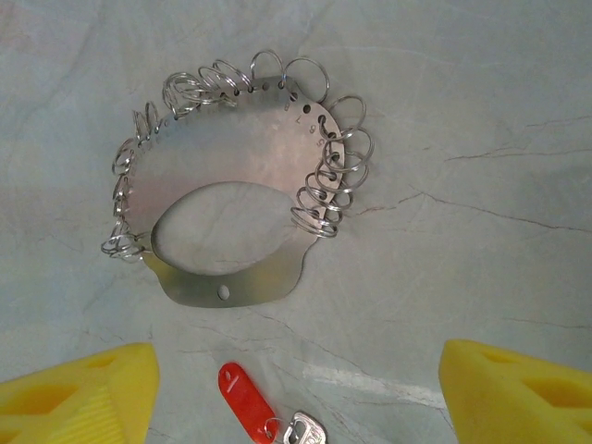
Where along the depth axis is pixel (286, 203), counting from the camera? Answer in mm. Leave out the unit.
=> 181
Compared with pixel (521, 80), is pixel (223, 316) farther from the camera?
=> yes
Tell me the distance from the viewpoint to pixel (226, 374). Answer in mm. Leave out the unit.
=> 208
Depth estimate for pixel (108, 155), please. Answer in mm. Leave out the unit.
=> 271
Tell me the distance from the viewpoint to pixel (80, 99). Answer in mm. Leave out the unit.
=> 291
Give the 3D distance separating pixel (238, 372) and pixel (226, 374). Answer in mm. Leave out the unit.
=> 10
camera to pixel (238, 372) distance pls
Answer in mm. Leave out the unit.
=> 202
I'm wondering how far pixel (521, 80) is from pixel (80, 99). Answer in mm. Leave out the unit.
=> 305
